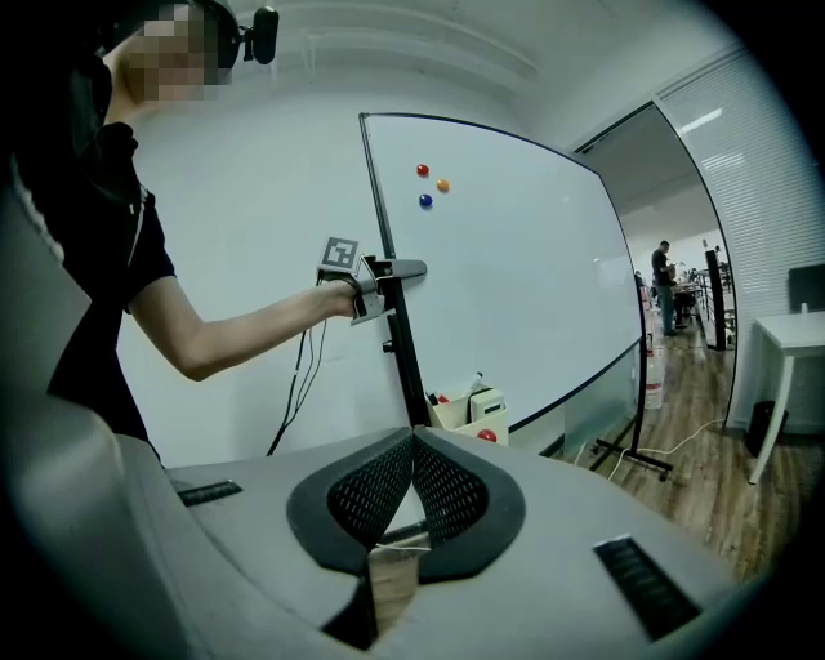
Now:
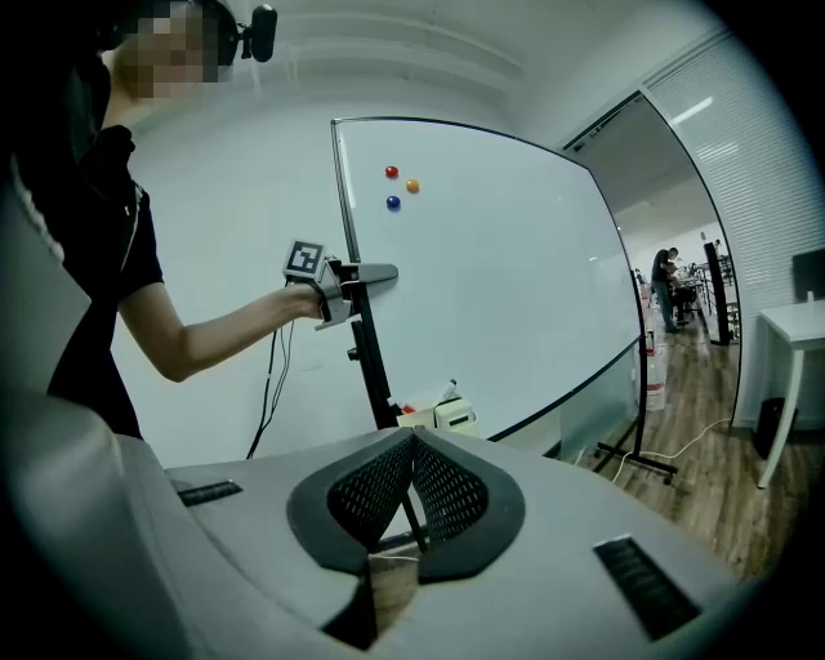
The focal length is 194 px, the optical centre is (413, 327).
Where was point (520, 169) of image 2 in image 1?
[541, 176]
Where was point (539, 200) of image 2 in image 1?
[558, 207]
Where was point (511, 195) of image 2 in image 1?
[534, 202]
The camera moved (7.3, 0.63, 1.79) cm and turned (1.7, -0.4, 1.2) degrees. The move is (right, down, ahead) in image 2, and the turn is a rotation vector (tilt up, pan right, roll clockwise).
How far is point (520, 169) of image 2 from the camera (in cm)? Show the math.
Same point in image 1: (541, 176)
Lens distortion: too large to triangulate
Estimated depth ≈ 43.3 cm
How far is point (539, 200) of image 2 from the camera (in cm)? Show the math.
Same point in image 1: (558, 207)
Lens distortion: too large to triangulate
Estimated depth ≈ 43.7 cm
